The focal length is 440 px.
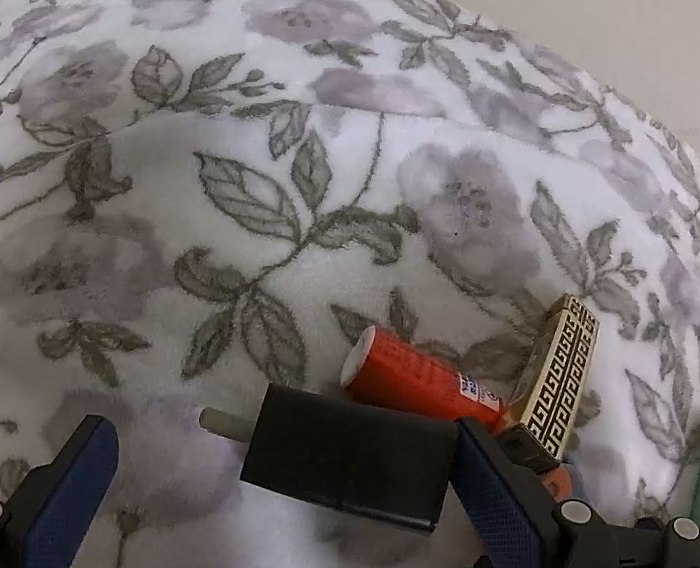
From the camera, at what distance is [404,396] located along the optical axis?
12.8 centimetres

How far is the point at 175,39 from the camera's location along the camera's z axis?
0.666ft

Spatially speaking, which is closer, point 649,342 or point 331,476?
point 331,476

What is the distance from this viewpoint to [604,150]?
0.770 ft

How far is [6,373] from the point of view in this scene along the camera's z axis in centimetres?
12.0

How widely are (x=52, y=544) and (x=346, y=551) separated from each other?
9.4cm

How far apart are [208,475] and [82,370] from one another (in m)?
0.056

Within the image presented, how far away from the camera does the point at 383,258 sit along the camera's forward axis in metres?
0.170

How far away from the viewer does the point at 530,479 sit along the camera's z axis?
85 mm

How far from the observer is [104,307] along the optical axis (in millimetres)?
139

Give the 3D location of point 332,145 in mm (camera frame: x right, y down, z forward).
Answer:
(-6, -60, 186)

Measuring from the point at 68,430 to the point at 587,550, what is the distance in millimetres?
149

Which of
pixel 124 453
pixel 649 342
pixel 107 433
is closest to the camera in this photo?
pixel 107 433

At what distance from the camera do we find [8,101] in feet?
0.551

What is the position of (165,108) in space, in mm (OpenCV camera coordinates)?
(-82, -83, 181)

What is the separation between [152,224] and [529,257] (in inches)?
6.21

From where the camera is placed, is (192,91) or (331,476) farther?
(192,91)

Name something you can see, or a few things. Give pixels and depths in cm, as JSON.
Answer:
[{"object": "grey stub", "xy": [227, 424], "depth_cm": 13.1}, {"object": "red tube", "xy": [414, 375], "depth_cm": 13.0}, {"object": "floral blanket", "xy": [64, 181], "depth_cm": 15.5}]
